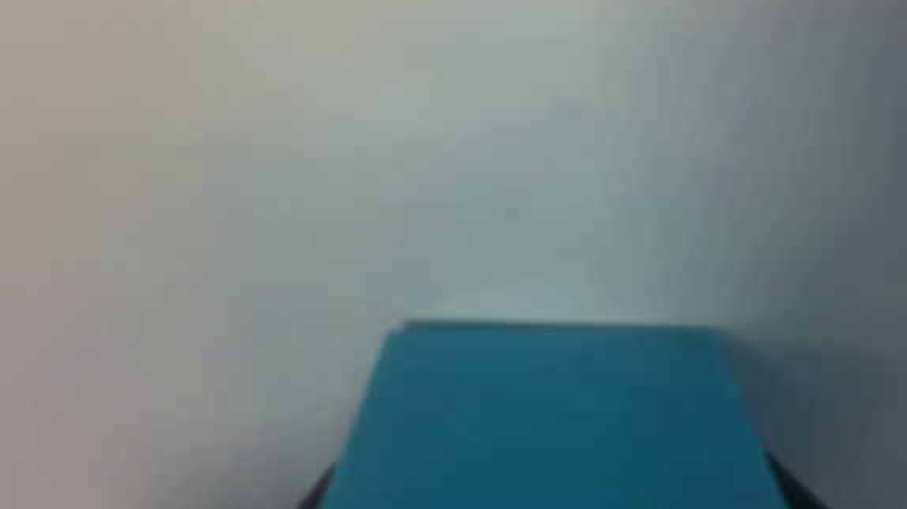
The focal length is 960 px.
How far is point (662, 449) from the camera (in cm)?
10.8
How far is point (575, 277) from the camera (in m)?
0.13
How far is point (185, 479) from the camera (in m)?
0.14
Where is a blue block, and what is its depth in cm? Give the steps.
Position in the image: (553, 482)
Edges: (331, 481), (776, 481)
Apparent size = 776 - 331 = 445 px
Real size: about 4.8 cm
Depth = focal length * real size / apparent size = 960 * 4.8 / 445 = 10.4 cm
